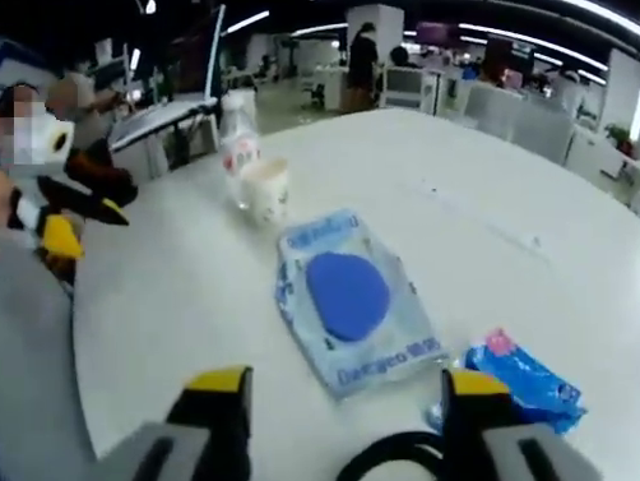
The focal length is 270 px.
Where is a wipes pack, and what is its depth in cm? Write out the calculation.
Pixel: (351, 308)
Edge pixels: (289, 329), (406, 274)
Apparent size = sqrt((406 - 289)^2 + (329 - 274)^2) = 129 px
True size ≈ 12.8 cm
Depth = focal length * true size / apparent size = 270 * 12.8 / 129 = 26.8 cm
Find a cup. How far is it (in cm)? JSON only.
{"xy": [263, 179], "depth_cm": 30.6}
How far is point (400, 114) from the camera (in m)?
0.91
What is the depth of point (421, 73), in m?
2.19
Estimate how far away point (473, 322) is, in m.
0.24
